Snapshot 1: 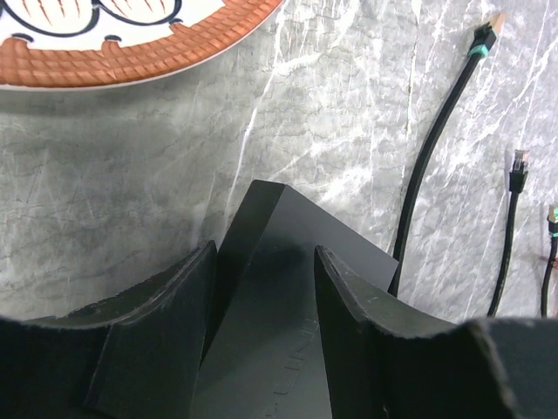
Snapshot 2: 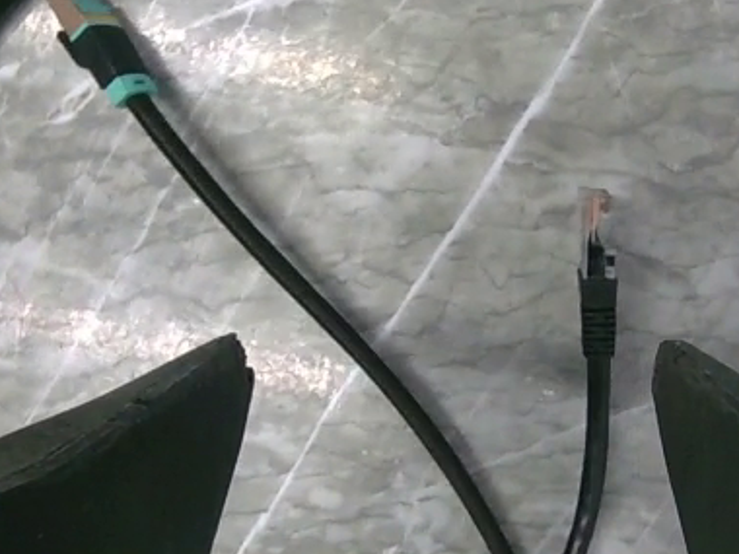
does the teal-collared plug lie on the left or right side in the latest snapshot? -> Left.
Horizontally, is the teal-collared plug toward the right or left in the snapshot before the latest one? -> Right.
